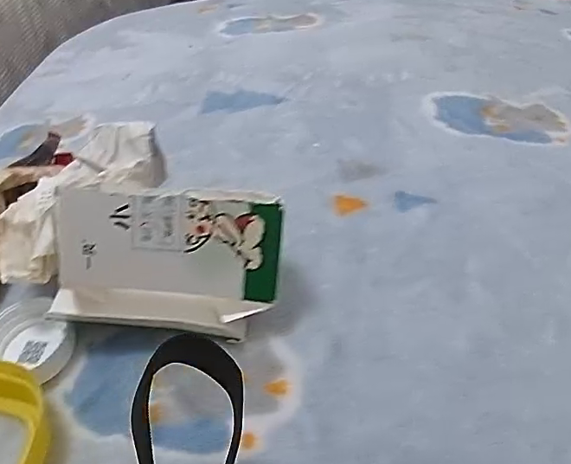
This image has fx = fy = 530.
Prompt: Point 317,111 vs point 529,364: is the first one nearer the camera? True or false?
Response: False

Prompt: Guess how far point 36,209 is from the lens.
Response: ~21cm

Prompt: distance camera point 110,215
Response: ~18cm

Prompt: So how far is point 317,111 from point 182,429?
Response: ~20cm

